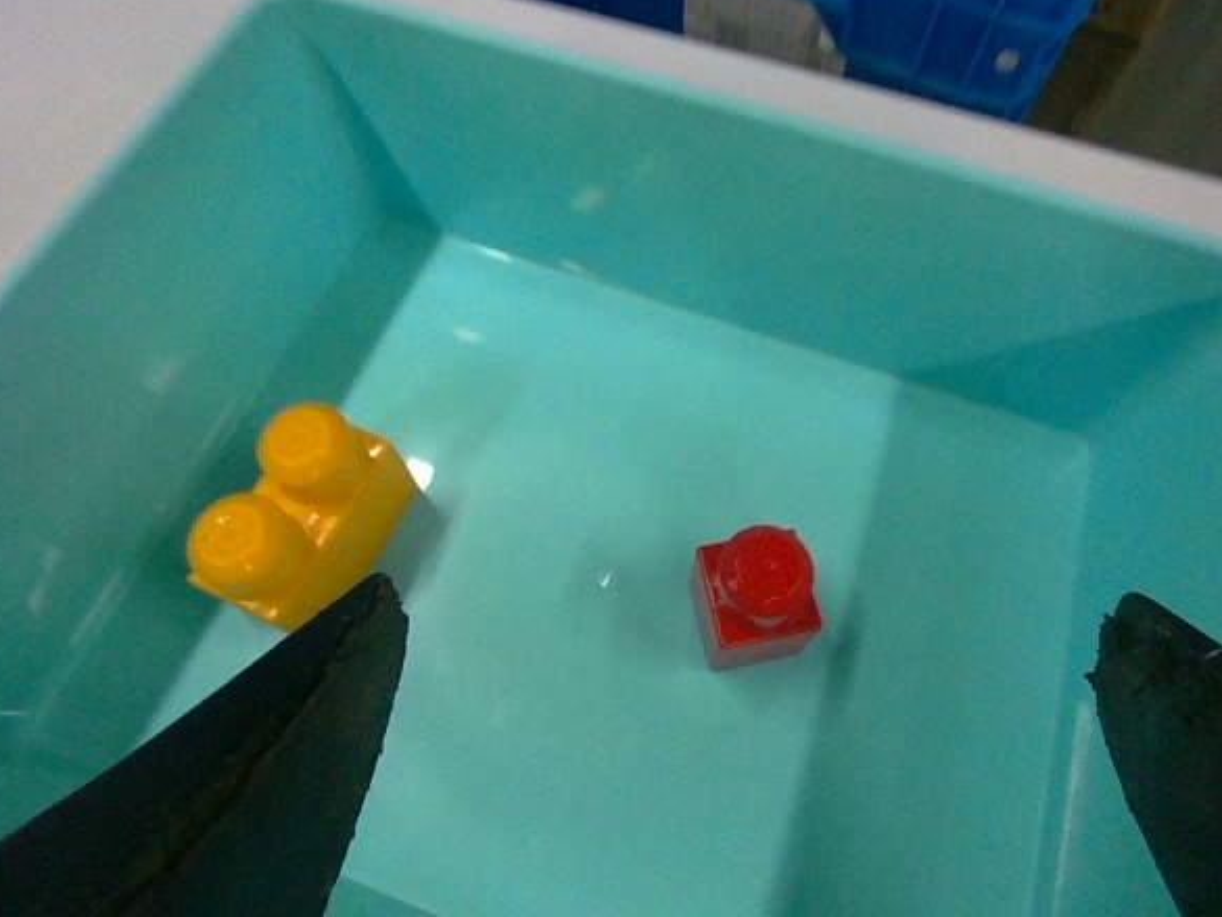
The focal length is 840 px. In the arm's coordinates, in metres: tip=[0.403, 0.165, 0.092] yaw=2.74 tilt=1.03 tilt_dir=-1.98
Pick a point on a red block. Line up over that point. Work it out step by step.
Red block: pixel (753, 581)
Going straight down, the gripper lands at: (682, 786)
Gap right in the image ≈ 0.015 m
Gap up in the image ≈ 0.046 m
Image right, in the arm's axes = (cos(yaw), sin(yaw)) = (cos(2.74), sin(2.74)) = (-0.920, 0.391)
Image up, in the arm's axes = (-sin(yaw), cos(yaw)) = (-0.391, -0.920)
Move = gap right × image right + gap up × image up = 0.015 × (-0.920, 0.391) + 0.046 × (-0.391, -0.920) = (-0.032, -0.036) m
Target = tip + move = (0.403, 0.165) + (-0.032, -0.036) = (0.371, 0.129) m
Length of the move = √((-0.032)² + (-0.036)²) = 0.048 m
Lined up to begin with (within 0.02 m)? 0.048 ≥ 0.02, so no
